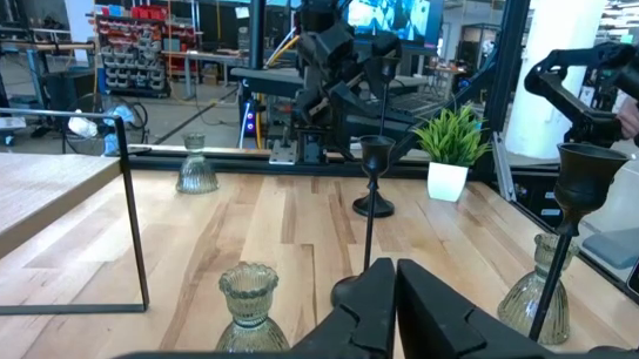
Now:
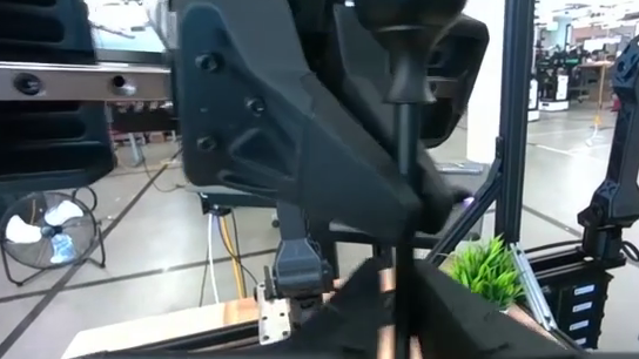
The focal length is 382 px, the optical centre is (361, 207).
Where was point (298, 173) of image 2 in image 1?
moved
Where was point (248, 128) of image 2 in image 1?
moved
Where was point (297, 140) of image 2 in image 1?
moved
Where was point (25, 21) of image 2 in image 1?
moved
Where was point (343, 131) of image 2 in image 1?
moved
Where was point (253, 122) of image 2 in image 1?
moved
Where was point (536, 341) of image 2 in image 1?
on the gripper
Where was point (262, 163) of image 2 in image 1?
moved
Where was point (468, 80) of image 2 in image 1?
moved
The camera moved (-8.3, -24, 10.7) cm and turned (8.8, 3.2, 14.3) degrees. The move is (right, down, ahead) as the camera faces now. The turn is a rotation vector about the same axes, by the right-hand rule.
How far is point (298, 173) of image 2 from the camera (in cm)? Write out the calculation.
In image 1: it moved, so can't triangulate
Depth by eye ~ 10.5 cm
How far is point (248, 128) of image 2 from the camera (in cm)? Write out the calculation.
In image 1: it moved, so can't triangulate
Depth by eye ~ 11.4 cm
